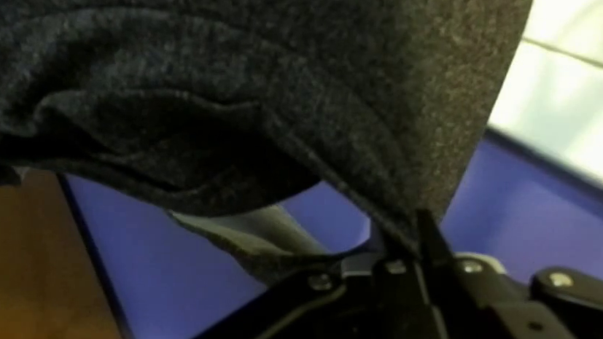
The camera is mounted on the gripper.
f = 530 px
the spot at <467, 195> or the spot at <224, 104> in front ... The spot at <224, 104>.
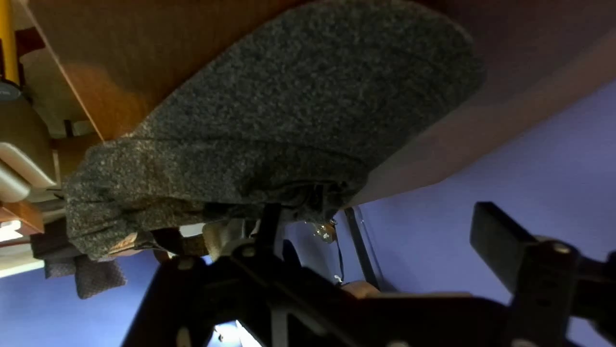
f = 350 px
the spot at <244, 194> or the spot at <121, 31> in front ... The spot at <121, 31>.
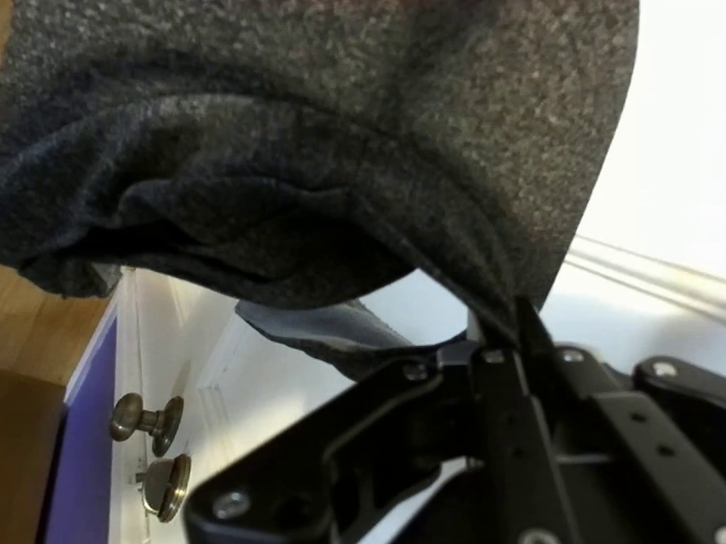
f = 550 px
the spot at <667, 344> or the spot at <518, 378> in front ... The spot at <518, 378>.
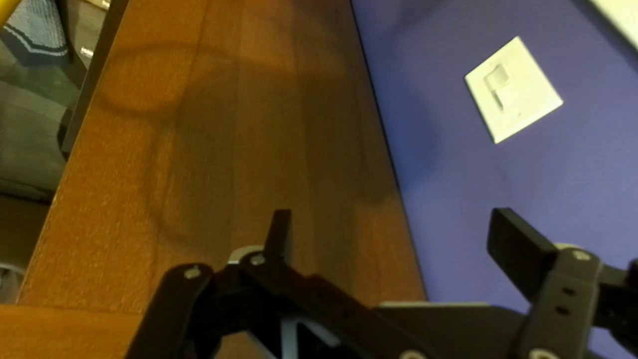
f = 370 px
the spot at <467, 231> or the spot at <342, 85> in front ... The spot at <467, 231>.
